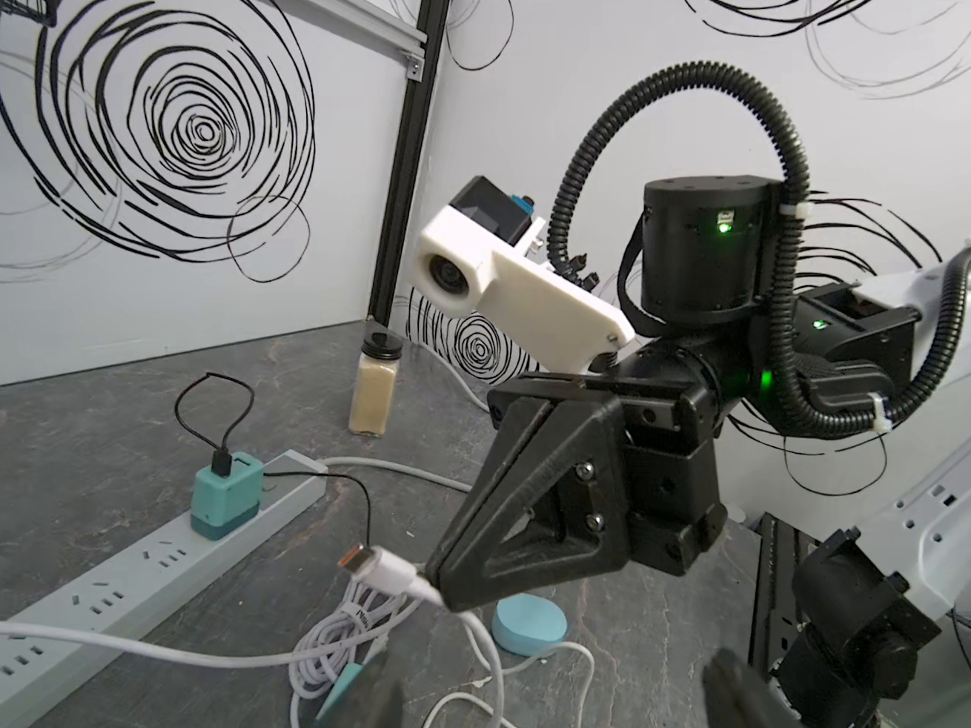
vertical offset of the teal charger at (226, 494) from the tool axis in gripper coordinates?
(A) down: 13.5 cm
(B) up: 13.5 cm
(A)
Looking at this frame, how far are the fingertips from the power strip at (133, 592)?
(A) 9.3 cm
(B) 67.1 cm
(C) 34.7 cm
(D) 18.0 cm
(C)
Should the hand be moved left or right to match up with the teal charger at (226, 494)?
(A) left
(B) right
(A)
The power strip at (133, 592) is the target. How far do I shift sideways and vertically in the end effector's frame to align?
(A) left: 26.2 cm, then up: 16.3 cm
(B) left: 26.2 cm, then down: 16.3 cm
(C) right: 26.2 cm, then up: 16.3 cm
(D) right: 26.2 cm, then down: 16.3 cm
(B)
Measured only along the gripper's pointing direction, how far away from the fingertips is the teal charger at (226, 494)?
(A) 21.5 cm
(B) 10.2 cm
(A)
